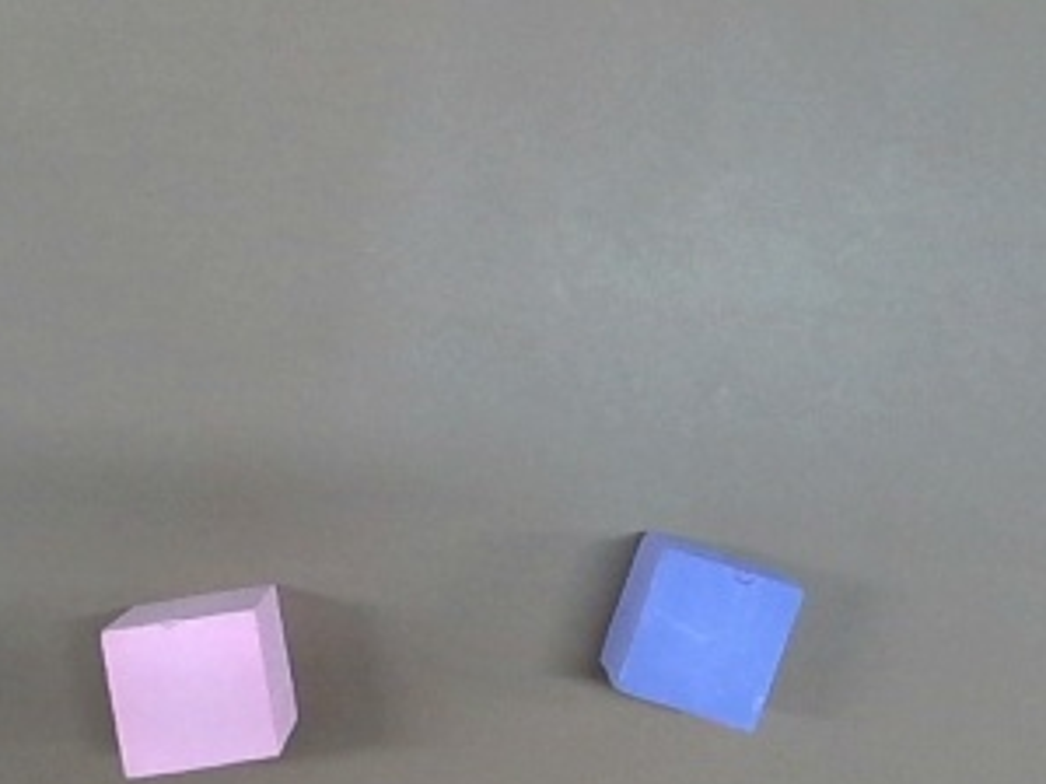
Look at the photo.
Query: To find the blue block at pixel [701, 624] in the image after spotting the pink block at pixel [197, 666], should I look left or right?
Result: right
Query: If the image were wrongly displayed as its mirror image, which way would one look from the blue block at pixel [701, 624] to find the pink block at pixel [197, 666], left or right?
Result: right
